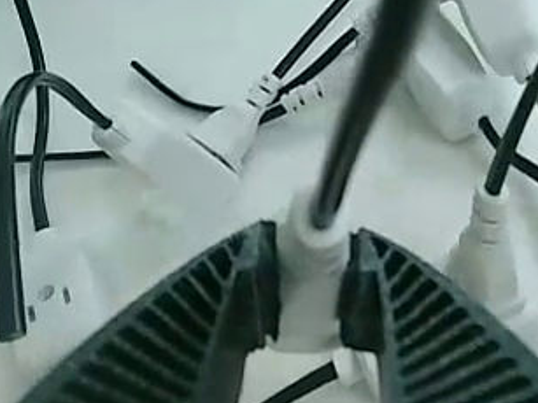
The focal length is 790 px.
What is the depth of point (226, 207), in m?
0.29
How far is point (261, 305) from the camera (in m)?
0.12
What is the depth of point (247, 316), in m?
0.12
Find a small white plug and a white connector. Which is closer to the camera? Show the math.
Small white plug: pixel (314, 254), depth ≈ 12.4 cm
White connector: pixel (65, 300), depth ≈ 25.2 cm
Depths: 12.4 < 25.2
Closer: small white plug
